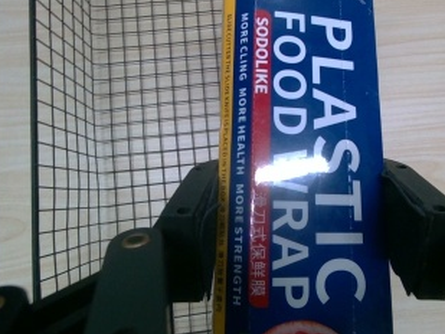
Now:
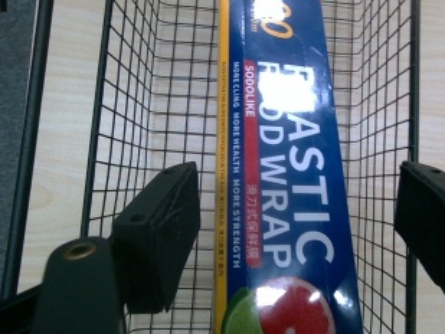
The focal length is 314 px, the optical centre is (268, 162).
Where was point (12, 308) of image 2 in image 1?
on the gripper
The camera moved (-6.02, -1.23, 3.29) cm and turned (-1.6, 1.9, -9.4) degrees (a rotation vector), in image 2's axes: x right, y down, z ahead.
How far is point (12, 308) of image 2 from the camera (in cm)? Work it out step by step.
In image 1: it moves with the camera, so can't triangulate
Depth by eye ~ 5.7 cm
